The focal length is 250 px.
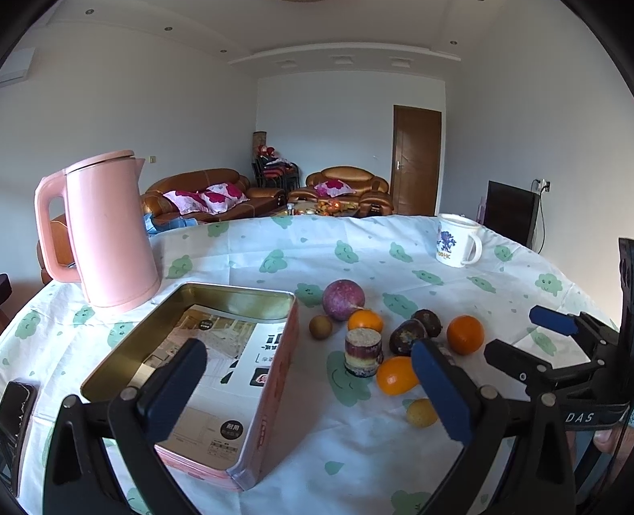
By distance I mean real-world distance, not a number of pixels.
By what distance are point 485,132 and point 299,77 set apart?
11.151 feet

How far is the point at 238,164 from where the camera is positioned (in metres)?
3.915

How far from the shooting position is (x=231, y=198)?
2846 millimetres

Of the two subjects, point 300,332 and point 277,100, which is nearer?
point 300,332

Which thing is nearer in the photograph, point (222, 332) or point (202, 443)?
point (202, 443)

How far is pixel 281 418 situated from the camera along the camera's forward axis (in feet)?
0.556

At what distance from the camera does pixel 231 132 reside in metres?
3.570

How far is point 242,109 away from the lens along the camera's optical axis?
3.722m

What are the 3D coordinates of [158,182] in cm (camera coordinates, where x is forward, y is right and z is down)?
(234.3, -183.1, -90.3)

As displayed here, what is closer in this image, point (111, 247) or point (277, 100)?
point (111, 247)

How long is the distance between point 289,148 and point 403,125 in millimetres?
2139

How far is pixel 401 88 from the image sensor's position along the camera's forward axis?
3459 mm

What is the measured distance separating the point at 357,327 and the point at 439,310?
14.7 cm

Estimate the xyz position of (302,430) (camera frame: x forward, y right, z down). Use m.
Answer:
(0.159, -0.010, 0.136)

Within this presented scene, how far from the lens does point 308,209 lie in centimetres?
232.6

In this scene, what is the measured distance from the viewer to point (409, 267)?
1.485 feet

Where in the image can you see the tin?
(271,357)

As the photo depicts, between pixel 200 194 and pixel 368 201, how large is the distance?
222.1cm
